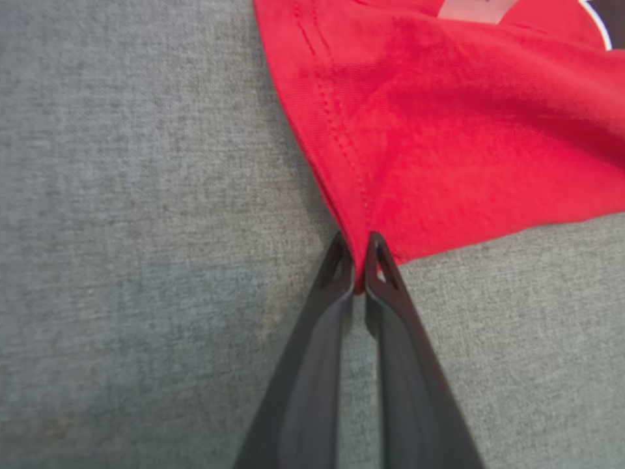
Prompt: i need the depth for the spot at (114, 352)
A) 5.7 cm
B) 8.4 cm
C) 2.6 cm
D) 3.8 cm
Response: B

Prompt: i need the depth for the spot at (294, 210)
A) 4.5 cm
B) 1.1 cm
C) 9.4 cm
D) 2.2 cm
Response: C

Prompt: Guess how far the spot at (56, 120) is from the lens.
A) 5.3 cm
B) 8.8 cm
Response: B

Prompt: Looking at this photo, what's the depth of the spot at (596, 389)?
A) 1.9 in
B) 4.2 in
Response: B

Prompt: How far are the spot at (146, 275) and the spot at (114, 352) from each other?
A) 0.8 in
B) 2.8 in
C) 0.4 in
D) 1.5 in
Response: A

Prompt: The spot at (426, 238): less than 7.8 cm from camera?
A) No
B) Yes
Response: A

